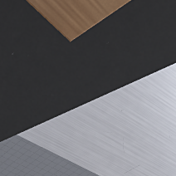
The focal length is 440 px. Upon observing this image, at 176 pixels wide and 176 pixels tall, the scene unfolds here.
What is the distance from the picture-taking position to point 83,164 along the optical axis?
1.348 feet

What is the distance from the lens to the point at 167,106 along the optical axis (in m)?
0.369

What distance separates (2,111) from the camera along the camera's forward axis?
0.350 m

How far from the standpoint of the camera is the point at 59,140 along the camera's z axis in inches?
15.09

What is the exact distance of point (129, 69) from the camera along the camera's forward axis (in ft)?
1.098
